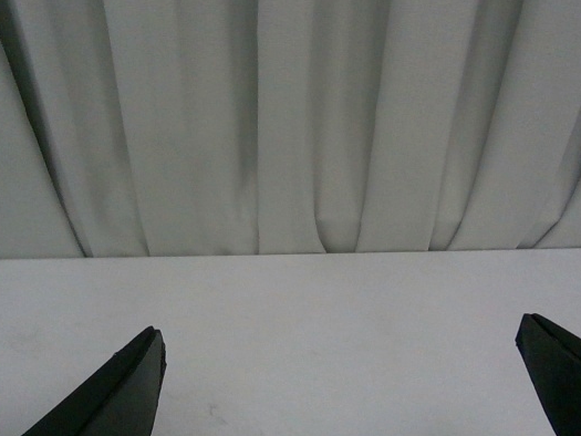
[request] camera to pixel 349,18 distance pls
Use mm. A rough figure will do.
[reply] 416 millimeters
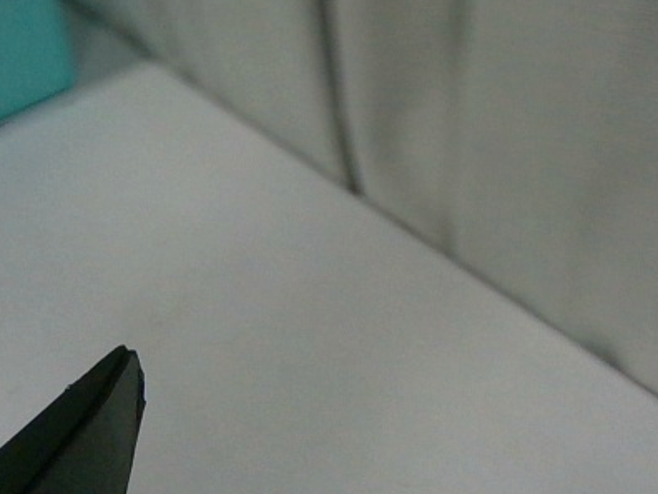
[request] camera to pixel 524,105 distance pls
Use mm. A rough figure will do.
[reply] 254 millimeters
